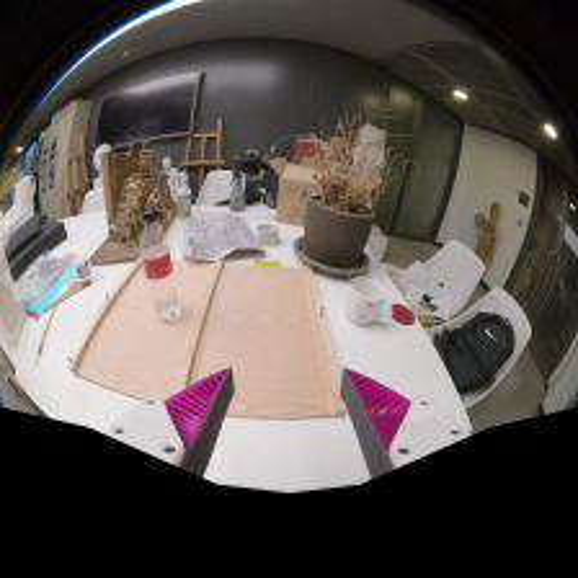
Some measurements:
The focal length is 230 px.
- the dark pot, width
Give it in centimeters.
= 18.0
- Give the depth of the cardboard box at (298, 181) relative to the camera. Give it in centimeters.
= 88.0
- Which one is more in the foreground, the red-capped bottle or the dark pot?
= red-capped bottle
